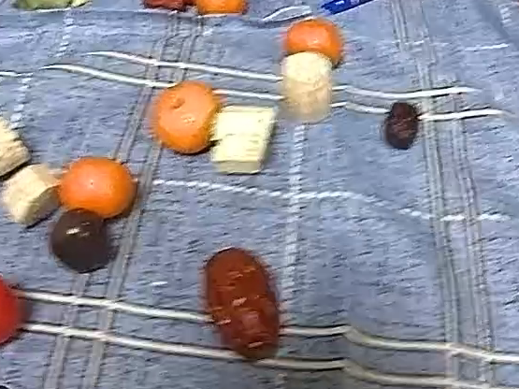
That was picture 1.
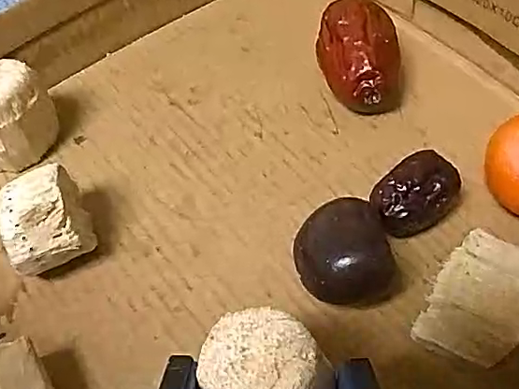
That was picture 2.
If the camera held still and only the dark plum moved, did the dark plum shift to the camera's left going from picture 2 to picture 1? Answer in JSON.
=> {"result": "yes"}
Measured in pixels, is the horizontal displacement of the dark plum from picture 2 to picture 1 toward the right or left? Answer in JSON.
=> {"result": "left"}
